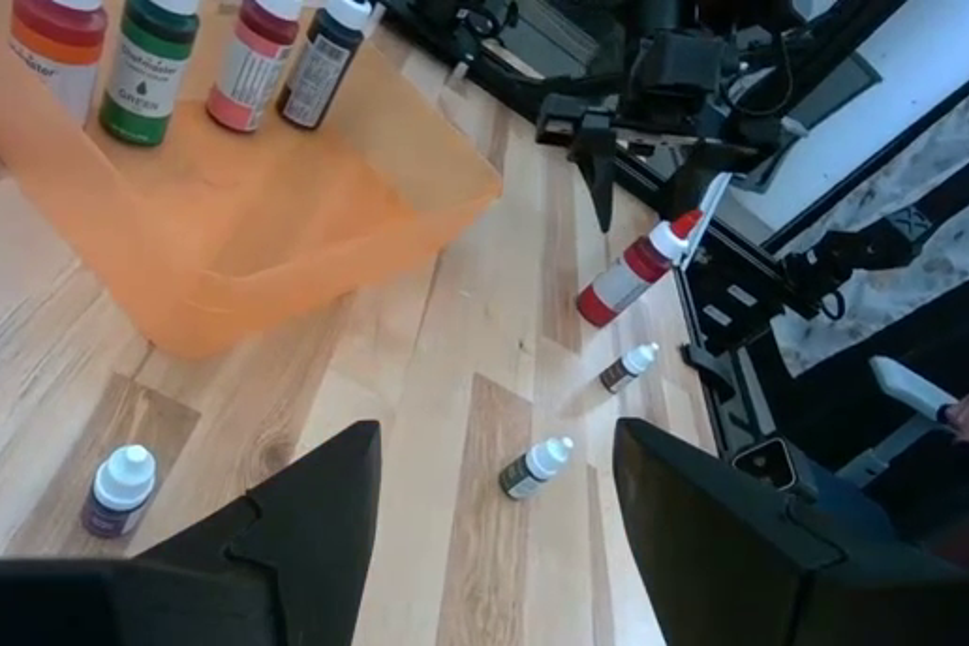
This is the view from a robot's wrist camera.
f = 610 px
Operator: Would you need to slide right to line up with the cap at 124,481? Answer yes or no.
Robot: No
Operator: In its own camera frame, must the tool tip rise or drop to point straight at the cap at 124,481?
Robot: down
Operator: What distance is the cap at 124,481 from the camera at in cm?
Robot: 19.8
